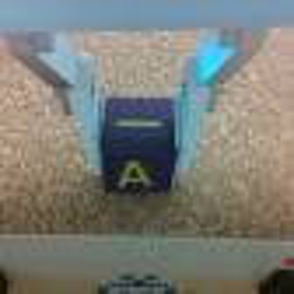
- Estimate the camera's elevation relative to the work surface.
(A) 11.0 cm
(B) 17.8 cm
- B
